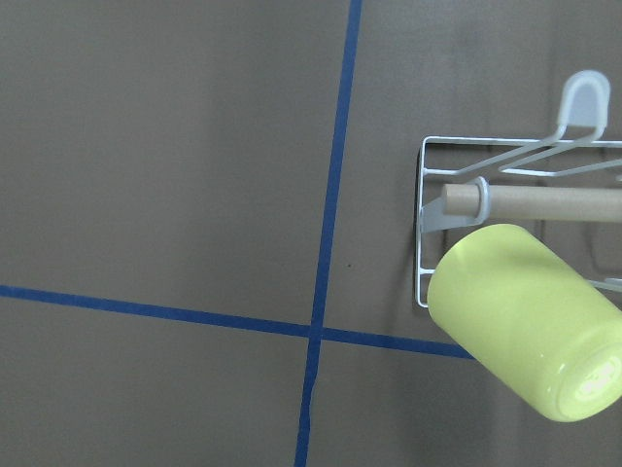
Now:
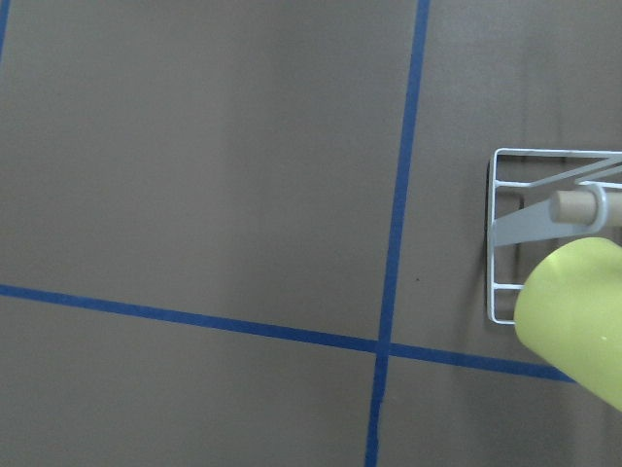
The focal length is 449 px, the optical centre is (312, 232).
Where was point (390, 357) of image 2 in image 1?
[322, 341]
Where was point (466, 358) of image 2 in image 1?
[394, 341]
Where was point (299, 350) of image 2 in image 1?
[234, 336]
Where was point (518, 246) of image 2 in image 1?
[445, 232]
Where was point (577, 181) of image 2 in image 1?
[500, 169]
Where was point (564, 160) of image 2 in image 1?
[489, 147]
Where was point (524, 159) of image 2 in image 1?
[452, 146]
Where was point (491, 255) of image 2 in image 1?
[418, 241]
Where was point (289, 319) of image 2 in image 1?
[224, 305]
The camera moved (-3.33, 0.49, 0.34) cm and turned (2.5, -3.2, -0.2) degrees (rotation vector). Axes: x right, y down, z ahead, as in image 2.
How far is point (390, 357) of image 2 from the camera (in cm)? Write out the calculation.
Same point in image 1: (322, 341)
Lens distortion: small
With the camera's turn undone = (322, 341) rotated by (-2.5, 3.2, 0.2) degrees = (347, 362)
Disparity in x = 347 − 390 = -43 px
Pixels from centre = 347 − 312 = 35 px
Depth = (focal length × move right − pixels from centre × move ahead) / disparity = (449 × (-3.33) − 35 × 0.34) / (-43) = (-1495.17 − 11.9) / (-43) = -1507.07 / (-43) = 35.0 cm
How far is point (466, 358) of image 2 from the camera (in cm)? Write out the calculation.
Same point in image 1: (394, 341)
Lens distortion: small
With the camera's turn undone = (394, 341) rotated by (-2.5, 3.2, 0.2) degrees = (421, 364)
Disparity in x = 421 − 466 = -45 px
Pixels from centre = 421 − 312 = 109 px
Depth = (focal length × move right − pixels from centre × move ahead) / disparity = (449 × (-3.33) − 109 × 0.34) / (-45) = (-1495.17 − 37.06) / (-45) = -1532.23 / (-45) = 34.0 cm
